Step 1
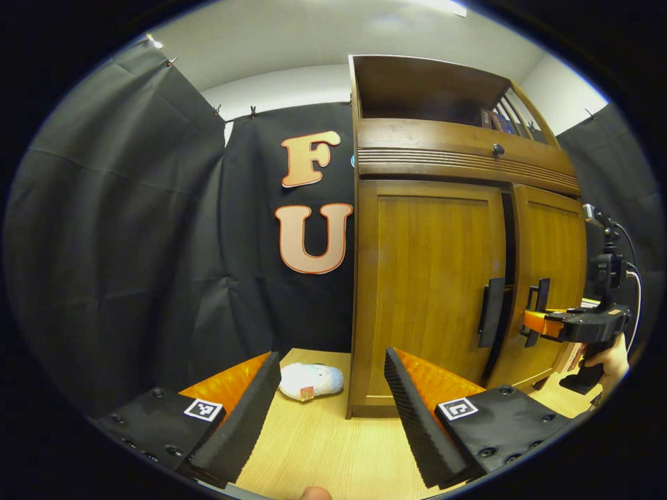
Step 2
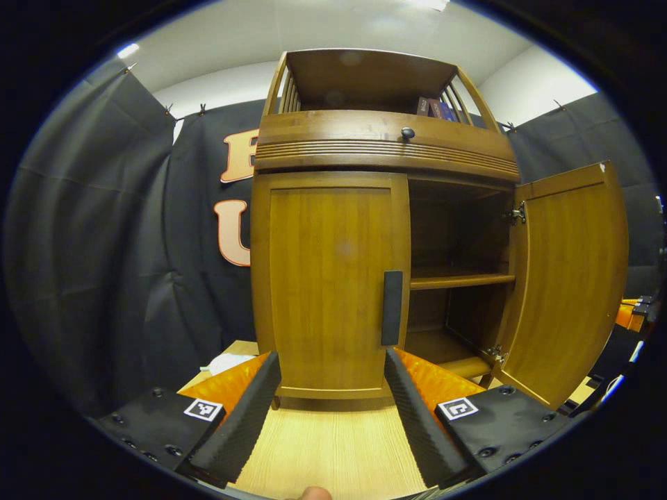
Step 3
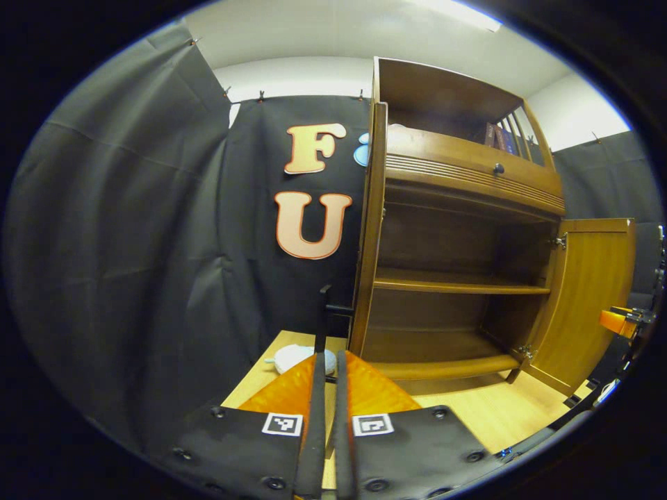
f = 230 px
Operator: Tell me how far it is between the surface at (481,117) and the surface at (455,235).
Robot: approx. 0.625 metres
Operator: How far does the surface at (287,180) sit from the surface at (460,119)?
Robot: approx. 0.874 metres
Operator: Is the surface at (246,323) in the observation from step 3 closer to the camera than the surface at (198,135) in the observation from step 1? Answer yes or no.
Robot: no
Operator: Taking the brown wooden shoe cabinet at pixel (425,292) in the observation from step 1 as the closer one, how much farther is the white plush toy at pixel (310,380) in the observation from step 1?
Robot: approx. 0.150 metres
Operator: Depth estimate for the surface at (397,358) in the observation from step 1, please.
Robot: approx. 0.126 metres
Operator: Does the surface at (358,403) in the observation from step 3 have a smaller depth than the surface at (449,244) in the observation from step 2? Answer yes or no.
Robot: yes
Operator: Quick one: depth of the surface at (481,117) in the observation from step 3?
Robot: approx. 0.627 metres
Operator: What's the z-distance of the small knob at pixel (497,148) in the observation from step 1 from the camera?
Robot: approx. 0.288 metres
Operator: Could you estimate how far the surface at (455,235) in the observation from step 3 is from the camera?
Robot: approx. 0.743 metres
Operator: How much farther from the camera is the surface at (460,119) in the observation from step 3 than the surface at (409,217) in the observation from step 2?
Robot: 0.360 metres
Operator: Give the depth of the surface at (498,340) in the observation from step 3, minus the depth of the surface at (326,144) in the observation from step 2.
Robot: 0.244 metres
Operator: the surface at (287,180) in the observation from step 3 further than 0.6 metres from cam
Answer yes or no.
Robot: yes
